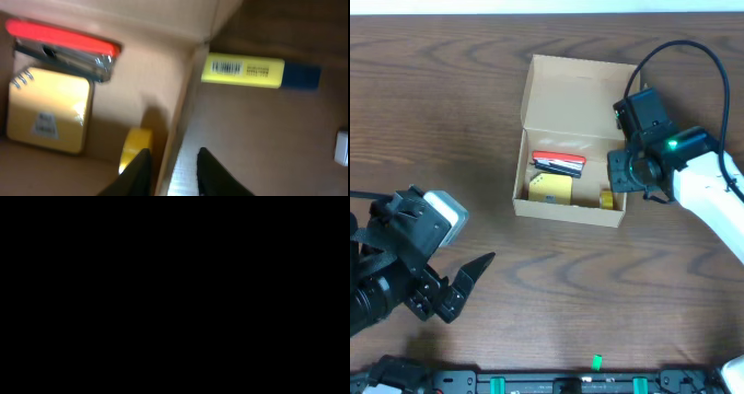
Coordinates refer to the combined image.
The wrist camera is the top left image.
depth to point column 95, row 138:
0.193 m
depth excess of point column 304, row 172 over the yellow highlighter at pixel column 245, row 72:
0.025 m
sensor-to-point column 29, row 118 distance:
0.182 m
